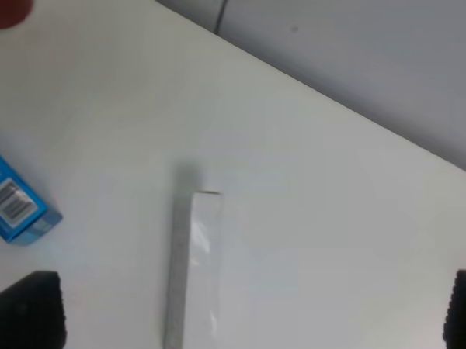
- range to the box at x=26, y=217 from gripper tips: 13 in
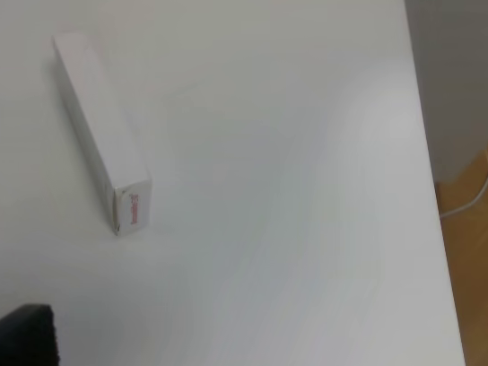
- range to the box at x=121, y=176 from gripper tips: 12 in
